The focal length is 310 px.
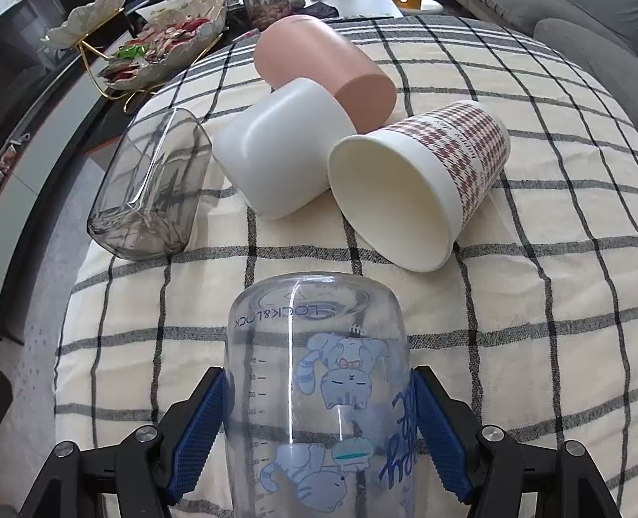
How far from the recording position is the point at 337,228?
0.585ft

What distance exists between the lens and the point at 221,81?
291 millimetres

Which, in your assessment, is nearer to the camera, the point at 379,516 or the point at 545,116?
the point at 379,516

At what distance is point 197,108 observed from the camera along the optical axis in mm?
273

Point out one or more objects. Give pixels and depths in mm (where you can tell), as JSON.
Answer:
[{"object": "smoky glass tumbler", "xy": [149, 188]}, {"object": "clear plastic cup", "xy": [319, 399]}, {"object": "checked cloth", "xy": [540, 298], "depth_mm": 137}, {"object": "white cup", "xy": [279, 147], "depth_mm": 144}, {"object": "paper cup", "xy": [419, 173], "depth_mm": 106}, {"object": "pink cup", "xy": [324, 67], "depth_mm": 170}]

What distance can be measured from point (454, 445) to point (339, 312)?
0.173 feet

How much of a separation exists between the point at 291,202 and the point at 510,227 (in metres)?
0.129

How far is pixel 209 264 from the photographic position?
0.600 feet

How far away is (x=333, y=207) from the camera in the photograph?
18.5cm

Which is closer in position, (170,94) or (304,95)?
(304,95)

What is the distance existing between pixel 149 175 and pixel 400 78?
220 mm

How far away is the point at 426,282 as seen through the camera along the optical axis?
0.154 metres

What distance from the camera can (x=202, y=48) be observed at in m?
0.418

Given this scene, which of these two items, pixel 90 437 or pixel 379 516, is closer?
pixel 379 516

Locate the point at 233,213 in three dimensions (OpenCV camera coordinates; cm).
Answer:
(-5.5, -3.1, 19.6)

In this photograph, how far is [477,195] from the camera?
12.5 centimetres

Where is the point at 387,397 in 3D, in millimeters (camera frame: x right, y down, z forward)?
(20, 40, 83)

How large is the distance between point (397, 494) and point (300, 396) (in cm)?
4.3
